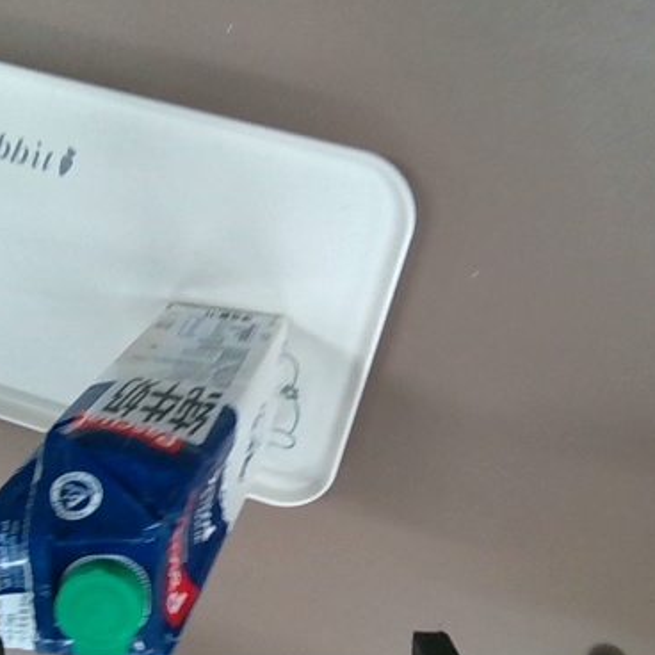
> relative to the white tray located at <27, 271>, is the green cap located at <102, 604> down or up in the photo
down
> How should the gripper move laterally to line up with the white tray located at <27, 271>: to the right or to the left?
left
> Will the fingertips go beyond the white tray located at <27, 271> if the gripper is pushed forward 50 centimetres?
yes
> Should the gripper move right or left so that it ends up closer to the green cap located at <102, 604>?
left
